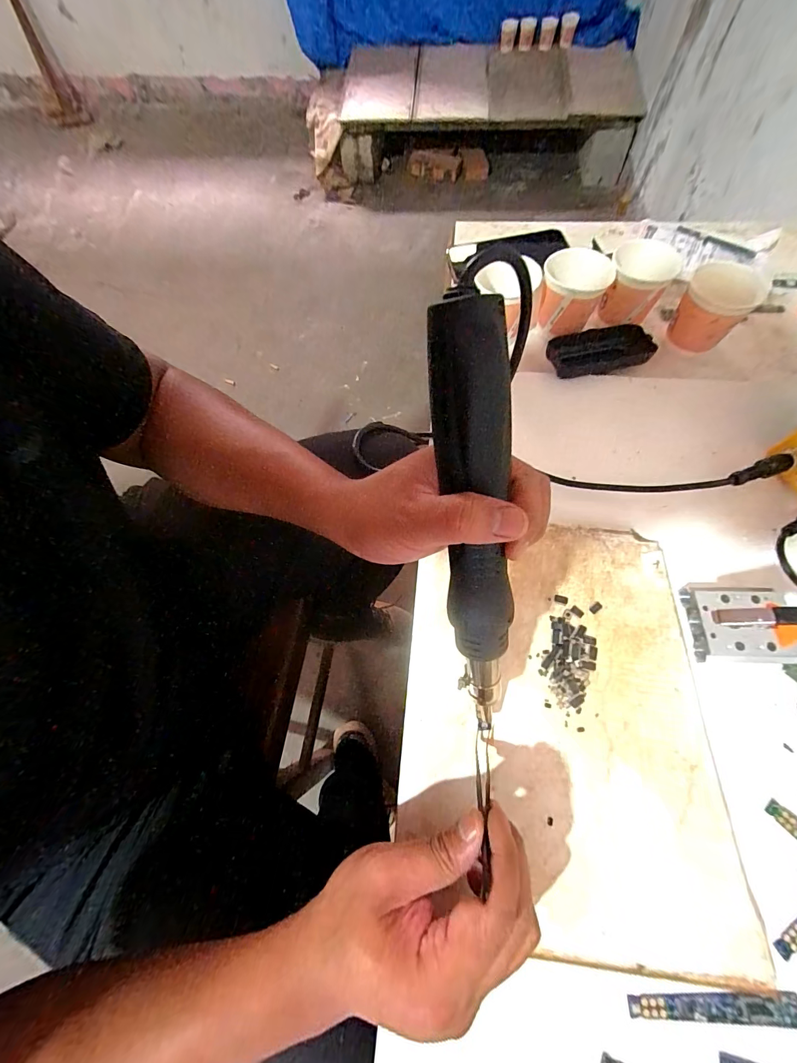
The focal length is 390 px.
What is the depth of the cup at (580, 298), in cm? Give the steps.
Opposite edges: (571, 247), (571, 333)
True size ≈ 9.7 cm
Apparent size = 333 − 247 = 86 px
Distance from the camera = focal length × true size / apparent size = 390 × 9.7 / 86 = 44.0 cm
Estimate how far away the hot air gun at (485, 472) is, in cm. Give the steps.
Opposite edges: (476, 290), (482, 730)
True size ≈ 23.7 cm
Apparent size = √((482 − 476)² + (730 − 290)²) = 440 px
Distance from the camera = focal length × true size / apparent size = 390 × 23.7 / 440 = 21.0 cm
